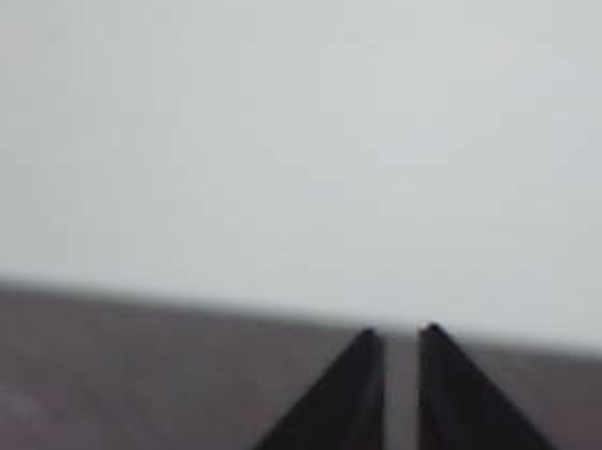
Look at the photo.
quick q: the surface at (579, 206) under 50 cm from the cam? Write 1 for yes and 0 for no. 0
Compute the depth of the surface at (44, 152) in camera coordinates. 89.3 cm
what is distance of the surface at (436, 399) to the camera 10.3 cm
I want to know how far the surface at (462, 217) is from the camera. 76.6 cm
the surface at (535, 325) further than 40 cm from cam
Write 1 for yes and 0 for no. 1
